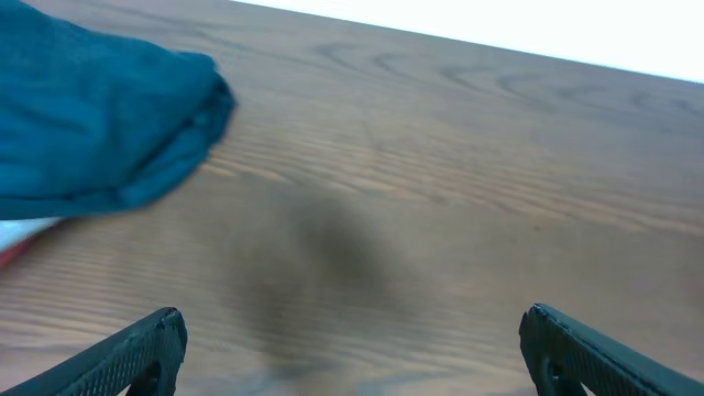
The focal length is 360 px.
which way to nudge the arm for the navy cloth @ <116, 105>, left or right Left.
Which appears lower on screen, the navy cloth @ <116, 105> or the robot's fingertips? The robot's fingertips are lower in the picture.
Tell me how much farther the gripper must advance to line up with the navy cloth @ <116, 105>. Estimated 9.1in.
